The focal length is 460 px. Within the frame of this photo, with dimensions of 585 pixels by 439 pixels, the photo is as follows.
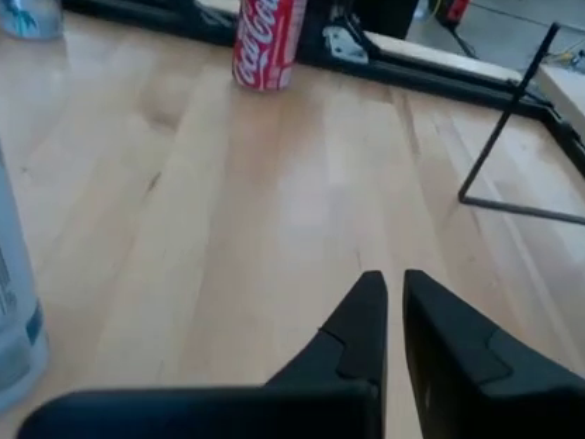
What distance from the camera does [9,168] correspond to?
1.174 ft

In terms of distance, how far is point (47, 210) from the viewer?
0.333m

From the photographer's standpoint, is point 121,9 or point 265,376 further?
point 121,9

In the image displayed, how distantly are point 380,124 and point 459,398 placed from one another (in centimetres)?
49.6

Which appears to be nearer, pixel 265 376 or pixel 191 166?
pixel 265 376

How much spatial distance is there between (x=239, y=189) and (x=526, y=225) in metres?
0.283

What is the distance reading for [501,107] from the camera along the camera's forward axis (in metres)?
0.642

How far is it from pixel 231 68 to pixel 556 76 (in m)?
0.370

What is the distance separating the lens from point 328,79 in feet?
1.961

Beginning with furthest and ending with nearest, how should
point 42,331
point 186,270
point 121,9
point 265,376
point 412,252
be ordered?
point 121,9, point 412,252, point 186,270, point 265,376, point 42,331

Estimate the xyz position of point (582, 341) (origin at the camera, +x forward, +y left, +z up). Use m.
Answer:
(0.329, -0.226, -0.095)

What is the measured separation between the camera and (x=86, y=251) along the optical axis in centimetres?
31.3

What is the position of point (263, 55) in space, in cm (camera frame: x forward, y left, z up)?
(49.3, 2.9, 17.5)

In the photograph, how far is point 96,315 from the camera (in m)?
0.278

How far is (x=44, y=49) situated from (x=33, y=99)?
105 mm

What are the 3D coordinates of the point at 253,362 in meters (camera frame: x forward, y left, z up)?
(0.271, 0.022, -0.084)

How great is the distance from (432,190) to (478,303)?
14.2 centimetres

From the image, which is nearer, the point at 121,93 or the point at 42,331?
the point at 42,331

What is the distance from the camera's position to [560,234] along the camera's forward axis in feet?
1.424

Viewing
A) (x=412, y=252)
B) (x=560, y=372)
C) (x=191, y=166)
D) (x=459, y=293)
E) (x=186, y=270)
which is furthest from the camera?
(x=191, y=166)

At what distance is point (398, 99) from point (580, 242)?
0.955 ft

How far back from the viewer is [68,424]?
38mm

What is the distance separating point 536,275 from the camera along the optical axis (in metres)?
0.379
